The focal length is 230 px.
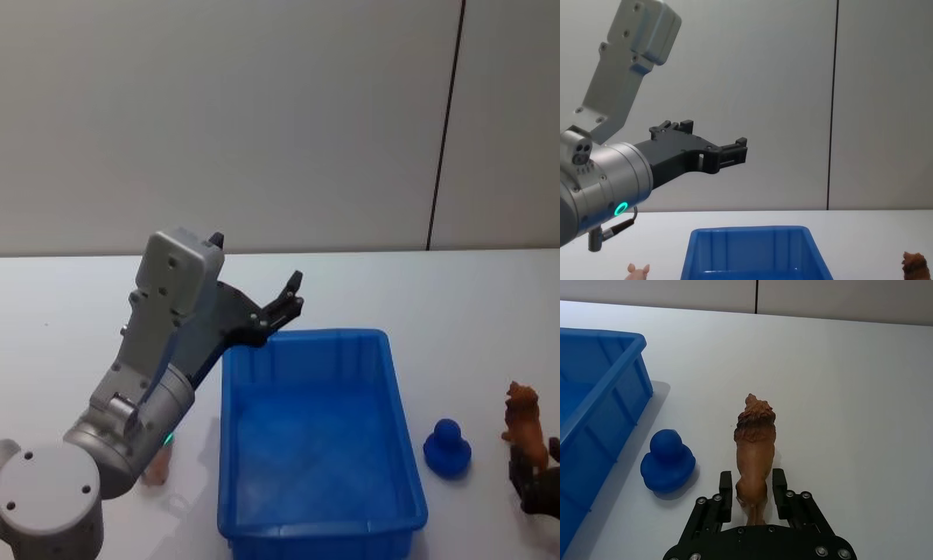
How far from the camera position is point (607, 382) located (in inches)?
7.59

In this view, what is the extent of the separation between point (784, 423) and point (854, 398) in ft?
0.327

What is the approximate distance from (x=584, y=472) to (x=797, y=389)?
24.0 cm

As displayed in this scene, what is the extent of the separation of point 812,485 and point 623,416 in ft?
0.634

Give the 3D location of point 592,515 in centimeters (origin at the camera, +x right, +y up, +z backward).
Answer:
(-12.5, -7.8, -18.6)

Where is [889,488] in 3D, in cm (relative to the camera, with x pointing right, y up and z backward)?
(13.0, -6.1, -20.4)

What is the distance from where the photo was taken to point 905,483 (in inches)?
8.16

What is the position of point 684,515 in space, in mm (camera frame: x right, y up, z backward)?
(-50, -78, -188)

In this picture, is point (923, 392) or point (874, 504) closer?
point (874, 504)

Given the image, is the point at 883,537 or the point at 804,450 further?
the point at 804,450

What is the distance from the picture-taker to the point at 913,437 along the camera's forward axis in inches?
9.54

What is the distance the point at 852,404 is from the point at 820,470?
0.350 feet

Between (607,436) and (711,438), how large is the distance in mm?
96

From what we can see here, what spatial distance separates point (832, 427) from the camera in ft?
0.827

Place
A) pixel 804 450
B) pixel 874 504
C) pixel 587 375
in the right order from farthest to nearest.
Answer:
pixel 587 375
pixel 804 450
pixel 874 504

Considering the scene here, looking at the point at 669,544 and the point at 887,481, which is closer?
the point at 669,544

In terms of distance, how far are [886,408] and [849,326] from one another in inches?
8.17

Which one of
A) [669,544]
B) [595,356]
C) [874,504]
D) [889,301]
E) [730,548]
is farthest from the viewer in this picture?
[889,301]

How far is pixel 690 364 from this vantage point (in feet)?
1.088

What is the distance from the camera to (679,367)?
1.074 feet

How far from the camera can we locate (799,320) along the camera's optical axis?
0.423 meters

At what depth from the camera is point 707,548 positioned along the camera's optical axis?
0.101 m

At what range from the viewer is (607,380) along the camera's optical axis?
195 mm
